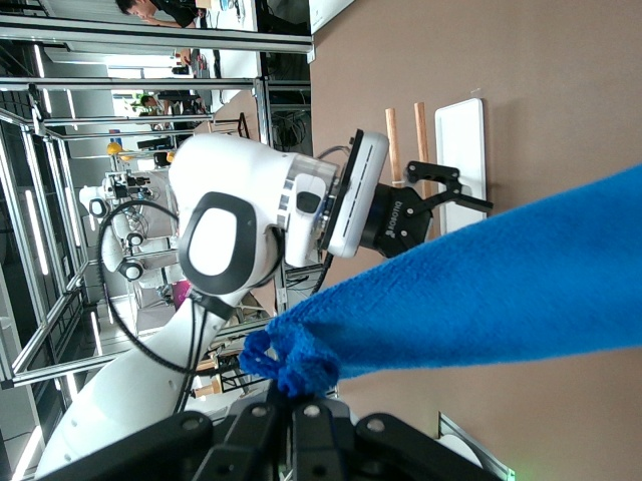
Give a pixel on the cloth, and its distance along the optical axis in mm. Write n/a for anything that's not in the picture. (502,291), 167 millimetres
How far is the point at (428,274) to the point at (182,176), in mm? 333 millimetres
